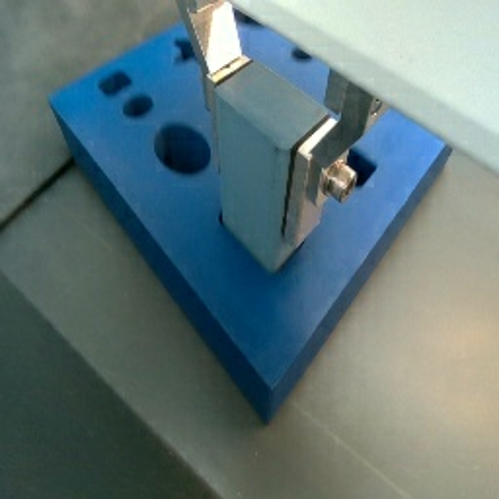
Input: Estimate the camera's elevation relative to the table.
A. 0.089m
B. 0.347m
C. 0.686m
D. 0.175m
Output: D. 0.175m
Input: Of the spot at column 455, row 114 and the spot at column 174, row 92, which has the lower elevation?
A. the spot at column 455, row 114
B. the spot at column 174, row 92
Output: B. the spot at column 174, row 92
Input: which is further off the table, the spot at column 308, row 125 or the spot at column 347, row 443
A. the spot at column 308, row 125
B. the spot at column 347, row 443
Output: A. the spot at column 308, row 125
